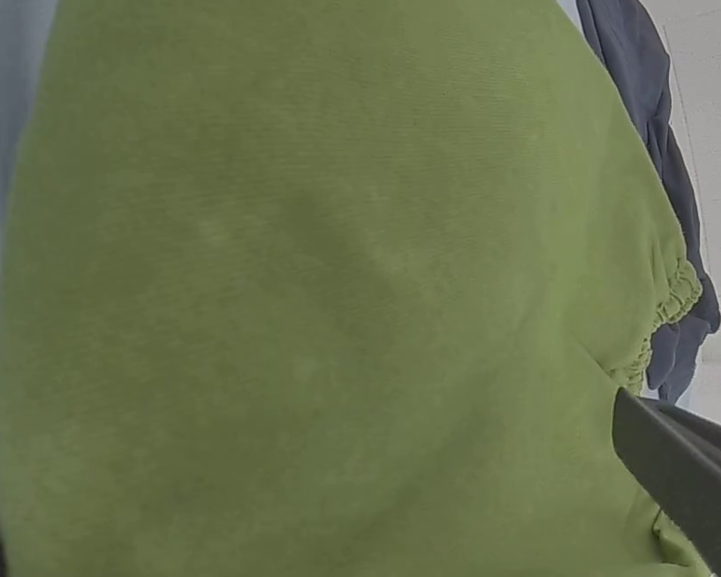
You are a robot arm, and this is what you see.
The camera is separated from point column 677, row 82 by 63.1 cm.
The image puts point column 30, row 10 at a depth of 6.1 cm.
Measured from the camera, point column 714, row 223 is 63.8 cm away.
